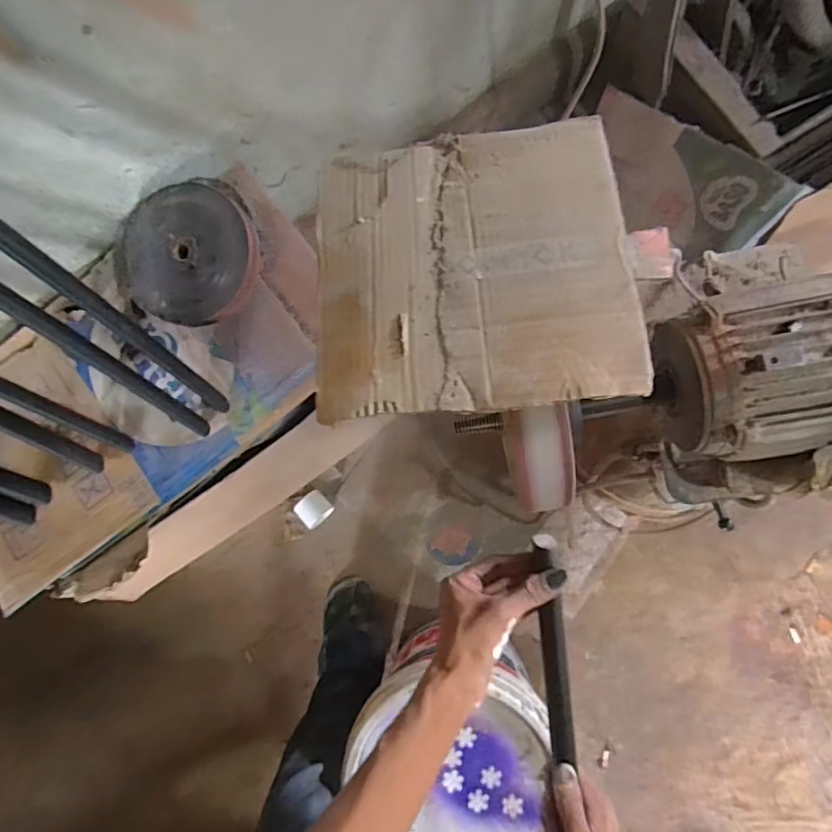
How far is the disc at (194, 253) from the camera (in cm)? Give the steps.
Opposite edges: (189, 179), (189, 327)
Actual size ≈ 21.1 cm
Size in the image = 327 - 179 = 148 px
Focal length ≈ 530 px
Distance from the camera = focal length · actual size / size in the image = 530 · 21.1 / 148 = 75.6 cm
